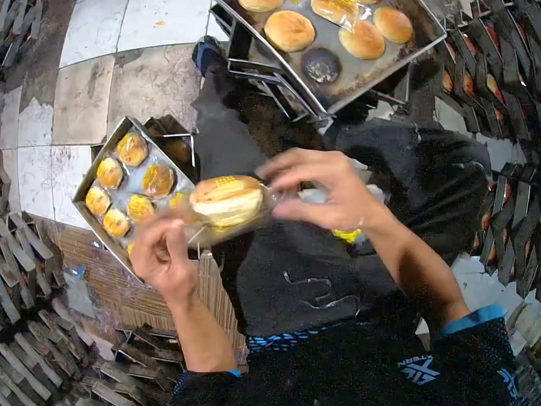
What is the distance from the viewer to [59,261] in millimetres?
946

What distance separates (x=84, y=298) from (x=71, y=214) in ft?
1.78

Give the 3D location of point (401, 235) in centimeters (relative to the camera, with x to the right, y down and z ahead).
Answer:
(16.3, 3.9, 26.3)

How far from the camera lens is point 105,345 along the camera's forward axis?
1.17 metres

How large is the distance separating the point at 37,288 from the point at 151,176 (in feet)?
3.59

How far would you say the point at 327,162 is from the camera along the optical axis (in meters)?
0.25

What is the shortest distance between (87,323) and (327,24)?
192.4 centimetres

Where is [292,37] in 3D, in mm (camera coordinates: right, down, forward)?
(54, -321, 386)

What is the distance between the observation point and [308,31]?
385 millimetres

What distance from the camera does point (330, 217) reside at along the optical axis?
25.6 centimetres

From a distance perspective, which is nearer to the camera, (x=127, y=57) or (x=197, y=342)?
(x=197, y=342)

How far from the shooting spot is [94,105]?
759mm

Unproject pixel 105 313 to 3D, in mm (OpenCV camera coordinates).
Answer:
(-930, 647, 1027)

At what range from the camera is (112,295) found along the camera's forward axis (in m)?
1.00

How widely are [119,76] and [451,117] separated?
1389 mm

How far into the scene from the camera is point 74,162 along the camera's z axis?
0.82 metres

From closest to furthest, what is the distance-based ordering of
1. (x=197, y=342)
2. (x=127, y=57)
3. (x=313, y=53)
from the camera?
(x=197, y=342), (x=313, y=53), (x=127, y=57)

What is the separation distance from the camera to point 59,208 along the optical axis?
0.88 meters

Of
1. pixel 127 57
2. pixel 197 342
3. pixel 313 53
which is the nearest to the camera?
pixel 197 342

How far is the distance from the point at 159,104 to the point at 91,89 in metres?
0.39

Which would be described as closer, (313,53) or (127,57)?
(313,53)

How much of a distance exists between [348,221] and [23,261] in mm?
1450
